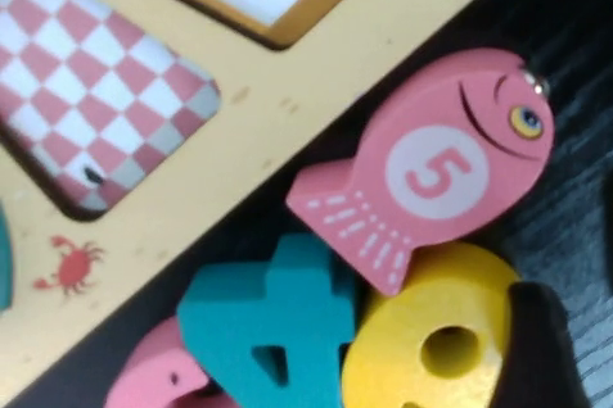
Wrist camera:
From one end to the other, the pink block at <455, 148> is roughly 0.04 metres.
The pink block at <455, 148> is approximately 0.02 metres in width.
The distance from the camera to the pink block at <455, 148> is 0.11 metres.
